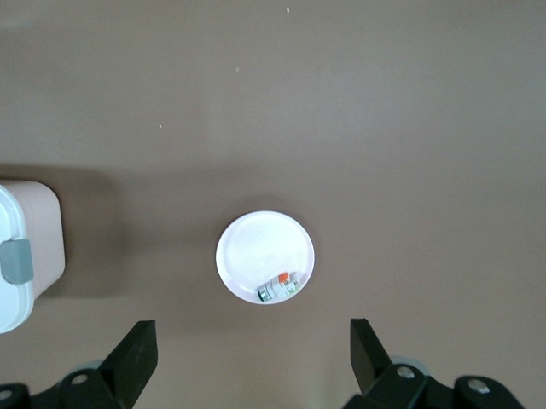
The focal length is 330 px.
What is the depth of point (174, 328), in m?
0.662
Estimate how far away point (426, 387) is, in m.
0.098
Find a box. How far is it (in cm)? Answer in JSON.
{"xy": [17, 247], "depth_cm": 46.2}
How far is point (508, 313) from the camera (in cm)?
67.1
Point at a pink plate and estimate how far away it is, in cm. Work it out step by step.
Location: (256, 247)
Opposite edges: (216, 257), (314, 257)
Span in the image = 314 - 216 = 98 px
Physical span ≈ 18.4 cm
Depth = focal length × physical span / span in the image = 330 × 18.4 / 98 = 62.0 cm
